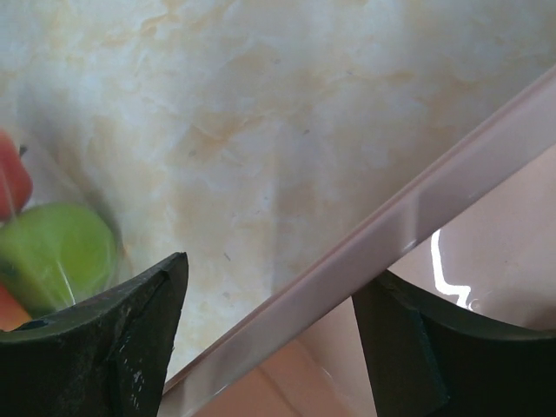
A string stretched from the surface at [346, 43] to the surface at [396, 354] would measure 195 mm.
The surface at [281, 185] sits 244 mm from the camera.
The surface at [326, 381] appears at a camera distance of 256 mm.
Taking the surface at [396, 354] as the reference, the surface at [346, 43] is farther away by 127 mm.
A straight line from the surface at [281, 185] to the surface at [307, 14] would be 114 mm long.
